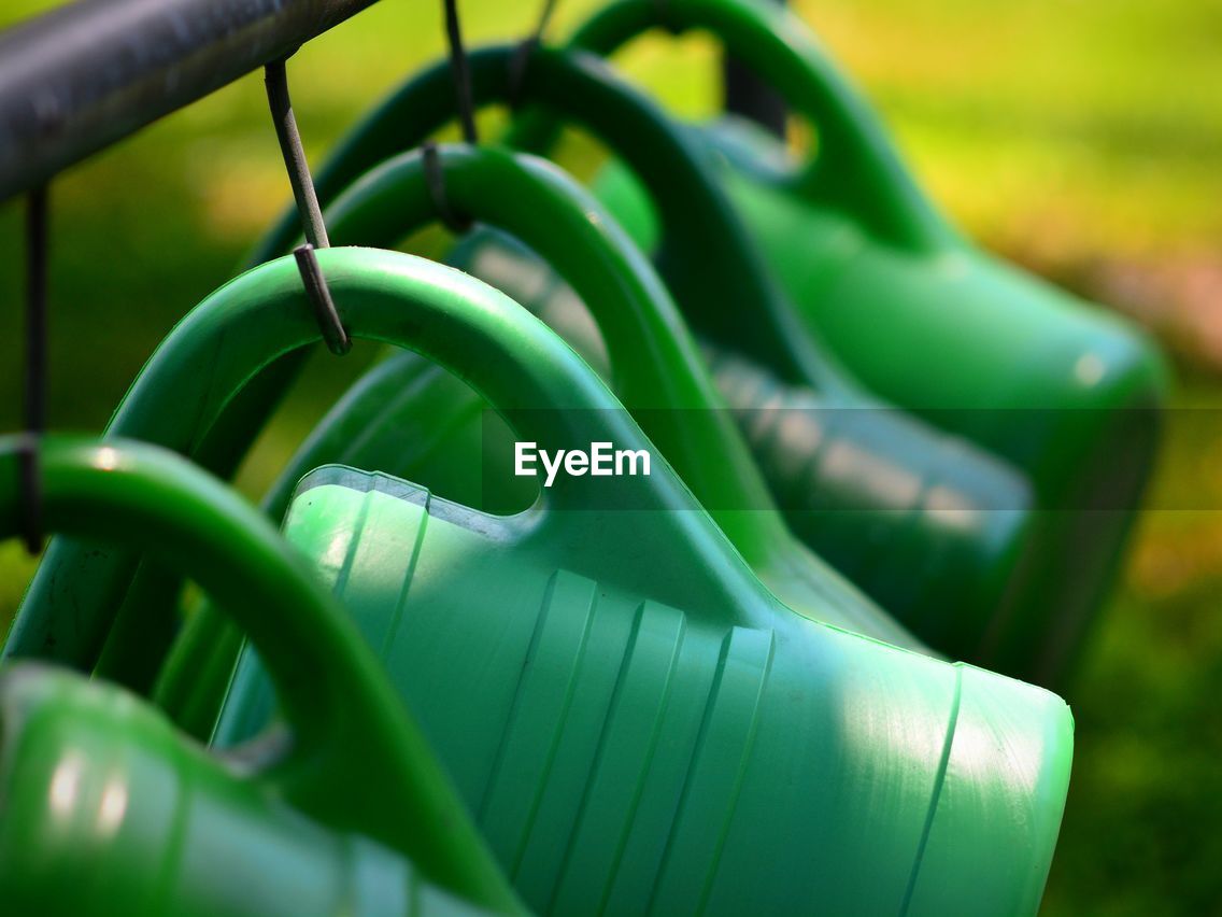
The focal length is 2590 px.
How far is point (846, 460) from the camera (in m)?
1.171
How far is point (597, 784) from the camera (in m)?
0.820
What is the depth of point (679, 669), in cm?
82.9
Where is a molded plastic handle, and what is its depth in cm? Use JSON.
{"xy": [374, 314], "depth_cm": 80.3}
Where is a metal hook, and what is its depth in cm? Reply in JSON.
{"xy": [36, 364], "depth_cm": 67.6}
